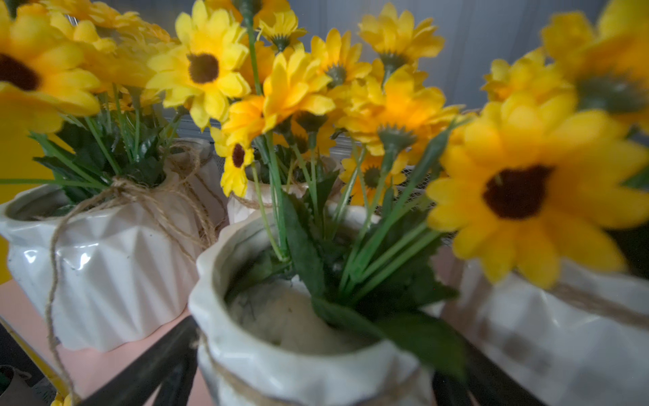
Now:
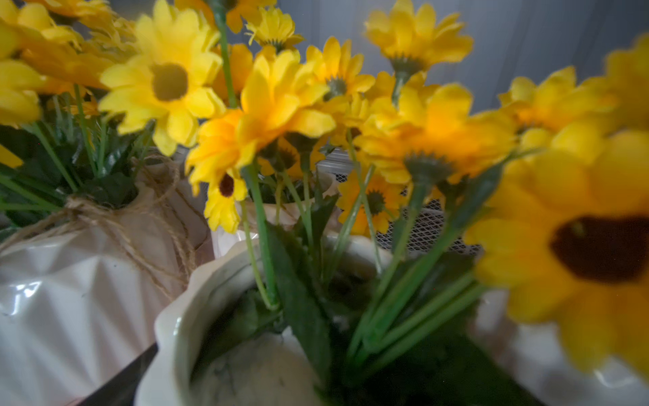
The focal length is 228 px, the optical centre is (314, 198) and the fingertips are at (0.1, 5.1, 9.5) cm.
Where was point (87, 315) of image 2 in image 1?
[131, 273]
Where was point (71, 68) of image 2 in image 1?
[113, 70]
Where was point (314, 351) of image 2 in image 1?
[313, 284]
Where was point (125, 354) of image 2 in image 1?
[161, 308]
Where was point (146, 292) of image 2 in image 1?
[175, 258]
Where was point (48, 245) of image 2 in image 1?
[100, 215]
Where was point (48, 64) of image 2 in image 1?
[97, 68]
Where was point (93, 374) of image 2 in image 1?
[137, 323]
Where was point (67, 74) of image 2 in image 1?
[109, 76]
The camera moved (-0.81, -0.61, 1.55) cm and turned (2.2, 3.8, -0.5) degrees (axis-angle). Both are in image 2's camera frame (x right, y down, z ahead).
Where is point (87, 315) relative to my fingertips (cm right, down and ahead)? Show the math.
Match in image 1: (131, 273)
Lens distortion: small
Without the rotation = (131, 273) rotated by (-2.2, -3.8, 0.5) degrees = (101, 286)
Disparity in y = 286 - 315 = -29 px
Pixels from centre = 286 - 198 = 88 px
Depth = (focal length × move down - pixels from centre × move ahead) / disparity = (228 × (-0.61) - 88 × 1.55) / (-29) = (-139.08 - 136.4) / (-29) = -275.48 / (-29) = 9.5 cm
Right of the camera ≈ -9.5 cm
Down from the camera ≈ 4.6 cm
Offset = (right, down, depth) - fingertips = (-9.5, 4.6, 9.5) - (0.1, 5.1, 9.5) = (-9.6, -0.5, 0.0) cm
Between the fingers? no
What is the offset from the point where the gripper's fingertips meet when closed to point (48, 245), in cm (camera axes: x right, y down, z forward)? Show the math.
Match in image 1: (100, 215)
Lens distortion: small, but non-square pixels can throw off triangulation
Depth by eye ≈ 8.9 cm
Right of the camera ≈ -10.4 cm
Down from the camera ≈ 1.7 cm
Offset = (right, down, depth) - fingertips = (-10.4, 1.7, 8.9) - (0.1, 5.1, 9.5) = (-10.5, -3.4, -0.6) cm
Between the fingers? no
